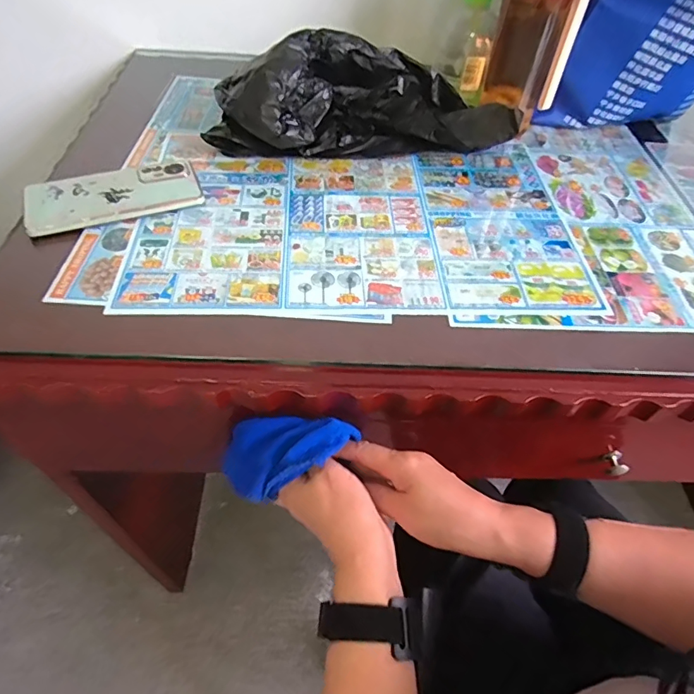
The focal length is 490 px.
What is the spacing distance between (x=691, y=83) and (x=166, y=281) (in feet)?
2.087

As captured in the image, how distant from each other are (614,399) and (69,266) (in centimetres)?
47.9

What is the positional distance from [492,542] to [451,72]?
0.574m

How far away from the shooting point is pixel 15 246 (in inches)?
18.09

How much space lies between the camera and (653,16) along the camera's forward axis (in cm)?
50.7

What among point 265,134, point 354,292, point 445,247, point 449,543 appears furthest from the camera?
point 265,134

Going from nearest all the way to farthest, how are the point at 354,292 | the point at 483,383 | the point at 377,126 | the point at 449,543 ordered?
the point at 449,543
the point at 483,383
the point at 354,292
the point at 377,126

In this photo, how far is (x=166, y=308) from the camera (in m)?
0.408

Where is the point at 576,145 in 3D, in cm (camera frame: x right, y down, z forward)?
(28.8, -25.3, 60.9)

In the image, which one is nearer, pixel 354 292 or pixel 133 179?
pixel 354 292

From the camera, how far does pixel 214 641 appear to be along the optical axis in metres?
0.910

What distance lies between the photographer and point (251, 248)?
46.2 cm

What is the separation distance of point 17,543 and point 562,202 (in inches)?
46.56

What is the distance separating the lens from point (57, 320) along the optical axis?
40.1 centimetres

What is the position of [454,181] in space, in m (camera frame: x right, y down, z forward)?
(0.122, -0.187, 0.550)

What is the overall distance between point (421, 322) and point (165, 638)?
860mm

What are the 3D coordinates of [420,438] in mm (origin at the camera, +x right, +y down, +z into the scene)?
(82, 103, 546)

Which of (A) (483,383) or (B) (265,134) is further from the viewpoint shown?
(B) (265,134)

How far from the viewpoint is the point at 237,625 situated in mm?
943

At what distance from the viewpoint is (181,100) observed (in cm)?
64.3

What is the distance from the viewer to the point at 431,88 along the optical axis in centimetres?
58.4

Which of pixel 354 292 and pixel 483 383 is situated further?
pixel 354 292

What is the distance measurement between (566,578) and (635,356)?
0.188m
